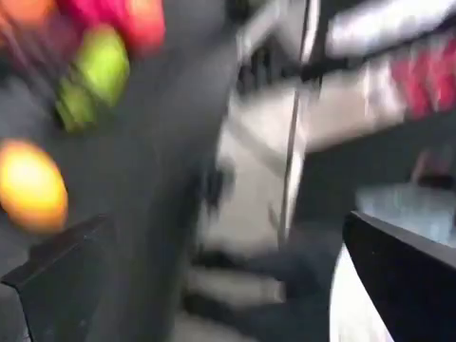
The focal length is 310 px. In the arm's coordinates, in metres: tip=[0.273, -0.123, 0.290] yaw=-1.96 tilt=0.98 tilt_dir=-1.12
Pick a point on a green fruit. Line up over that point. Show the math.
Green fruit: at (94, 82)
Going straight down, the gripper lands at: (11, 257)
Error right in the image ≈ 0.039 m
Error up in the image ≈ 0.198 m
Image right, in the arm's axes = (cos(yaw), sin(yaw)) = (cos(-1.96), sin(-1.96)) = (-0.379, -0.925)
Image up, in the arm's axes = (-sin(yaw), cos(yaw)) = (0.925, -0.379)
Move = error right × image right + error up × image up = 0.039 × (-0.379, -0.925) + 0.198 × (0.925, -0.379) = (0.168, -0.111) m
Goal = tip + move = (0.273, -0.123) + (0.168, -0.111) = (0.441, -0.234) m
Distance to move = √(0.168² + (-0.111)²) = 0.201 m
Lined up already (within 0.02 m)? 0.201 ≥ 0.02, so no
